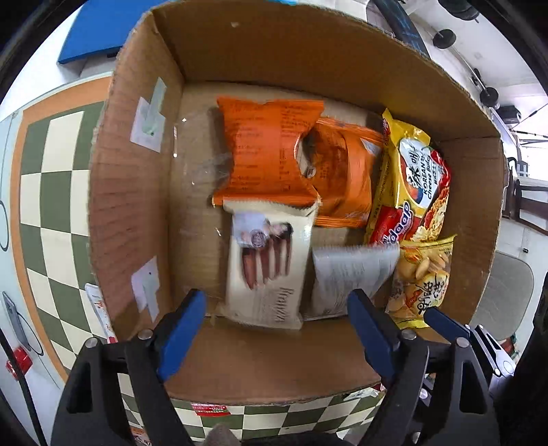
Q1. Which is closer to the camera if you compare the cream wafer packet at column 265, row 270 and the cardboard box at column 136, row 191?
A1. cardboard box

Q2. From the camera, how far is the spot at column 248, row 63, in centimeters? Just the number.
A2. 12.5

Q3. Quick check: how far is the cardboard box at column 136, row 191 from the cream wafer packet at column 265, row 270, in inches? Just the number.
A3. 4.5

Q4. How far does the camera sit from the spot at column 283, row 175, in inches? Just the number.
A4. 6.0

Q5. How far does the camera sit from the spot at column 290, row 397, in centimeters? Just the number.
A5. 11.8

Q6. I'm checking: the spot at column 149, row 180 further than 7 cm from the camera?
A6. yes

